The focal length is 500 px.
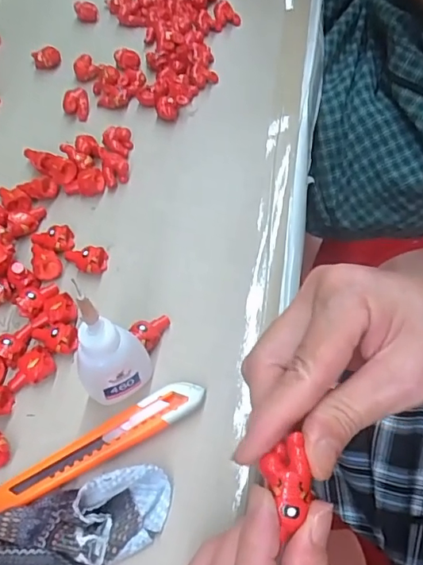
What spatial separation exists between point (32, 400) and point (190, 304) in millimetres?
102

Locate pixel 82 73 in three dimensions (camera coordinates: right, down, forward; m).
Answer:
(-0.100, -0.163, 0.395)

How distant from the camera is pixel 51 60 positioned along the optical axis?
0.400m

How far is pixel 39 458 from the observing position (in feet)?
0.833

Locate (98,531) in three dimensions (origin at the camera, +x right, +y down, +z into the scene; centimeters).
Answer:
(-5.1, 11.1, 22.2)

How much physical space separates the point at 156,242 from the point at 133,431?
0.123 m

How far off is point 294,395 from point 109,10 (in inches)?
15.74

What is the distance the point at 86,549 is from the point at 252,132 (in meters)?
0.296

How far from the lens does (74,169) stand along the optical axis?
335mm

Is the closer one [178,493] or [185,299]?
[178,493]

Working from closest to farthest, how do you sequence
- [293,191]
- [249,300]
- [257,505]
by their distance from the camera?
[257,505]
[249,300]
[293,191]

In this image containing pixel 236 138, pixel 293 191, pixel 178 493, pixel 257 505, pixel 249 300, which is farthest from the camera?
pixel 236 138

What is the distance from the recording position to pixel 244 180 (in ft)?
1.131

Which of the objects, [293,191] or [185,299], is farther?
[293,191]

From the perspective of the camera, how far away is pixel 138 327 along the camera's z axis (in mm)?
276

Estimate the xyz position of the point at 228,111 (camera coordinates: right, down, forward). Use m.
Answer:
(0.013, -0.131, 0.389)

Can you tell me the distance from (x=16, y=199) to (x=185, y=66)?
16.9 cm

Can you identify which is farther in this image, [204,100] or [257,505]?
[204,100]

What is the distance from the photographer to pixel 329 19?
0.594 meters

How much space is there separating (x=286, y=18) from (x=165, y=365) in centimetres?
38.8

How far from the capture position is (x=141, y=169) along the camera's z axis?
1.159ft

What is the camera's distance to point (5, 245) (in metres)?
0.310

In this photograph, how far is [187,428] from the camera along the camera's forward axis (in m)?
0.258
